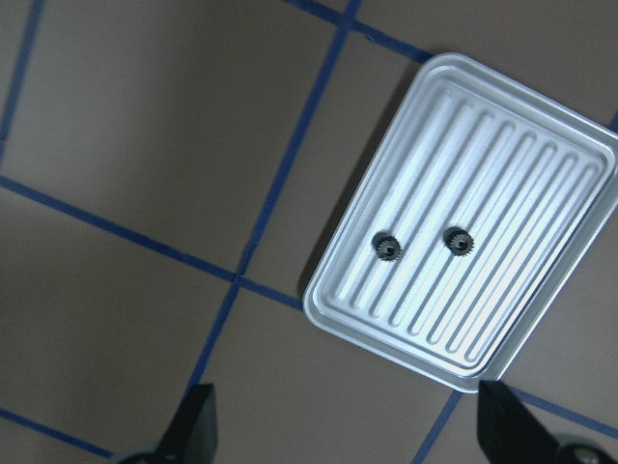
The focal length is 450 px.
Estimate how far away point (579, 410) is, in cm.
43.4
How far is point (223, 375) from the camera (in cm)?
44.5
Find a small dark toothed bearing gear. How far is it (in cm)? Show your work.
Location: (458, 239)
Endpoints: (449, 228), (467, 253)
Apparent size = √((467 − 449)² + (253 − 228)²) = 31 px
True size ≈ 2.6 cm
Distance from the camera = focal length × true size ÷ apparent size = 450 × 2.6 ÷ 31 = 37.7 cm
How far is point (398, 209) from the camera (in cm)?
39.3
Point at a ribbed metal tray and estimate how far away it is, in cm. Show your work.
Location: (479, 155)
Endpoints: (400, 364), (539, 94)
Apparent size = √((539 − 400)² + (364 − 94)²) = 304 px
True size ≈ 26.3 cm
Distance from the camera = focal length × true size ÷ apparent size = 450 × 26.3 ÷ 304 = 38.9 cm
